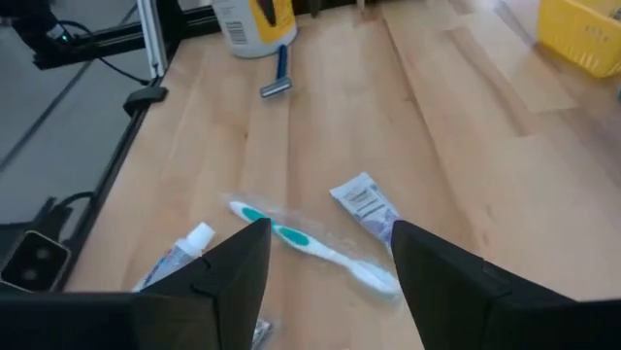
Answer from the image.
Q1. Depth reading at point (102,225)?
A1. 30.5 centimetres

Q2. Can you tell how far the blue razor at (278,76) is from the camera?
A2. 39.3 centimetres

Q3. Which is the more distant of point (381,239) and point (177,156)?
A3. Point (177,156)

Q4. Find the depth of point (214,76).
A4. 44.2 centimetres

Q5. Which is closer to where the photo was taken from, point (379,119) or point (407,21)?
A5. Point (379,119)

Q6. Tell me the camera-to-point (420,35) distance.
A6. 40.7 centimetres

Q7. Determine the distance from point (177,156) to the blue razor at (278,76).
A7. 15.6 centimetres

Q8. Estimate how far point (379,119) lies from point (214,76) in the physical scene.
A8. 25.1 centimetres

